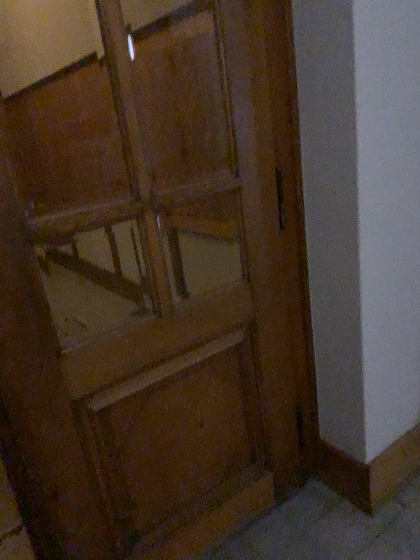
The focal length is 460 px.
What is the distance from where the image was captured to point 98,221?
4.40 ft

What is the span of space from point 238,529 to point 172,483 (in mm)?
471

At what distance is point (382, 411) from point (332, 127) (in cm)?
116

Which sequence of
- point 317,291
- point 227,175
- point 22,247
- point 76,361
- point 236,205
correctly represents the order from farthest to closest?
point 227,175, point 317,291, point 236,205, point 76,361, point 22,247

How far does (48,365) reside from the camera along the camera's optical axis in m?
1.29

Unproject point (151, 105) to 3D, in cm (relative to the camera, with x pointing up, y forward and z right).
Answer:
(119, 327, -41)

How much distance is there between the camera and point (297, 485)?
210cm

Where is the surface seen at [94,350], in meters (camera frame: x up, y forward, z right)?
(-0.23, 1.39, -0.34)

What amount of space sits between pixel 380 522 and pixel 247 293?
1.11 meters

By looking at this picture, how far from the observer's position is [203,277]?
3461 mm

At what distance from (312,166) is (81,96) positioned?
11.2 feet

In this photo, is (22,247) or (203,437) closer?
(22,247)

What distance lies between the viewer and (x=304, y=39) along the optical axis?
154 cm

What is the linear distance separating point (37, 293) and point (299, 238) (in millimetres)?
996

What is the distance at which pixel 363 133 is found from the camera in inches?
60.7

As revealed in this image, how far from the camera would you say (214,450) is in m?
1.75

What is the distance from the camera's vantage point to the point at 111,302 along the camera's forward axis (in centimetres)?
491

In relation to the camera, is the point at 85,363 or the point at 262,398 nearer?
the point at 85,363

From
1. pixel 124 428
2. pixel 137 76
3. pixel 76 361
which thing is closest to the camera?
pixel 76 361

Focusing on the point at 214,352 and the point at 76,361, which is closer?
the point at 76,361

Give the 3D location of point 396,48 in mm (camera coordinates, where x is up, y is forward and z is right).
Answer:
(750, 1539, 621)

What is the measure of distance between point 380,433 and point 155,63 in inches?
104

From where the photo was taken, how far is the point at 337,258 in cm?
169
